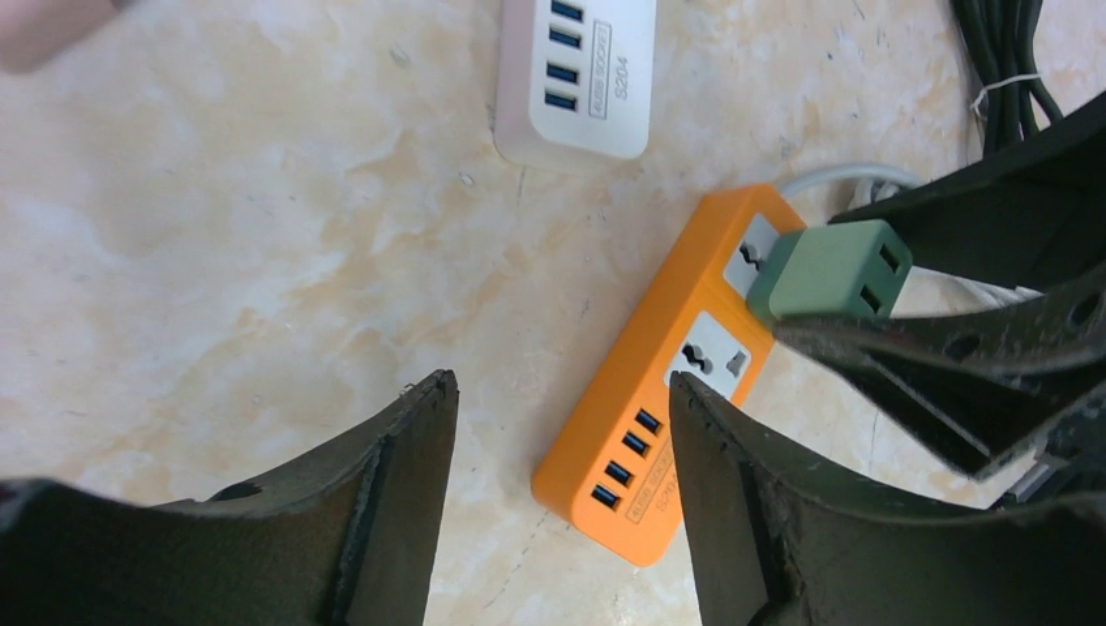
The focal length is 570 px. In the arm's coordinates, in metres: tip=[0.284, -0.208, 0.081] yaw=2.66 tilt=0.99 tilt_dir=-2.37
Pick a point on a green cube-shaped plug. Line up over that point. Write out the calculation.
Green cube-shaped plug: pixel (835, 270)
Going straight down, the gripper lands at: (485, 372)
Offset right in the image: about 0.109 m
Offset up in the image: about 0.037 m
Image right, in the arm's axes = (cos(yaw), sin(yaw)) = (cos(2.66), sin(2.66)) = (-0.886, 0.463)
Image up, in the arm's axes = (-sin(yaw), cos(yaw)) = (-0.463, -0.886)
Move = offset right * image right + offset up * image up = 0.109 * (-0.886, 0.463) + 0.037 * (-0.463, -0.886) = (-0.114, 0.018) m
Goal = tip + move = (0.284, -0.208) + (-0.114, 0.018) = (0.170, -0.190) m
Distance to move = sqrt((-0.114)^2 + 0.018^2) = 0.115 m
Already lined up (within 0.02 m)? 0.115 >= 0.02, so no
